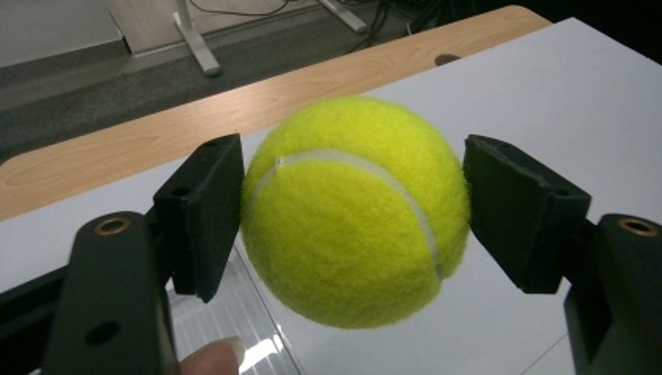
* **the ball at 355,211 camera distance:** 7.1 centimeters.
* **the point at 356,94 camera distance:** 43.8 centimeters.
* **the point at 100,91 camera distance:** 138.3 centimeters.
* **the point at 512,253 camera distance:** 8.4 centimeters.
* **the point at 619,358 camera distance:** 5.5 centimeters.
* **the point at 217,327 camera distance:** 23.7 centimeters.
